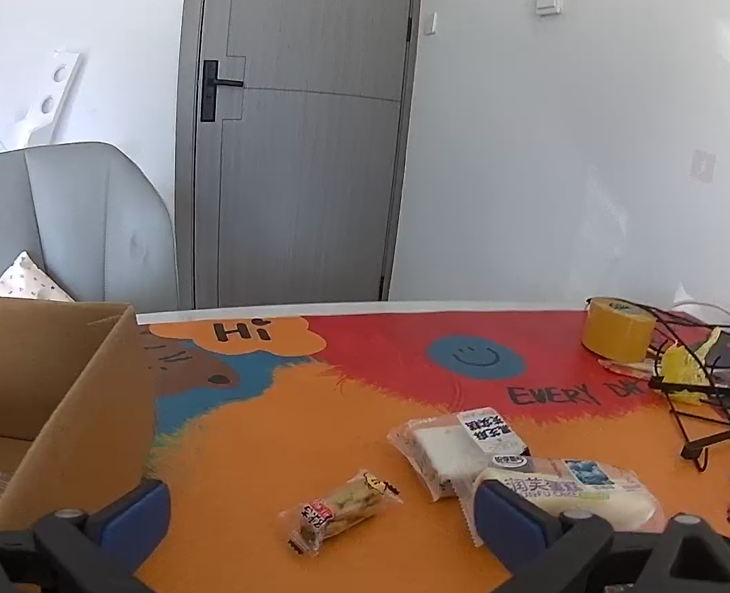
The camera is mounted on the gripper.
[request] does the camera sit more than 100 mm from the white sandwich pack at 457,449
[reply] Yes.
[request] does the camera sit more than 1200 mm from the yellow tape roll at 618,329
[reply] No.
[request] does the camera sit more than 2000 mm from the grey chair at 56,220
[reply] No.
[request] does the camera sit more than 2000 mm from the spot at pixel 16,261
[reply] No.
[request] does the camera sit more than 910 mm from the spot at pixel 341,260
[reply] Yes.
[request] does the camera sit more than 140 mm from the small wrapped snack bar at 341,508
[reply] Yes.
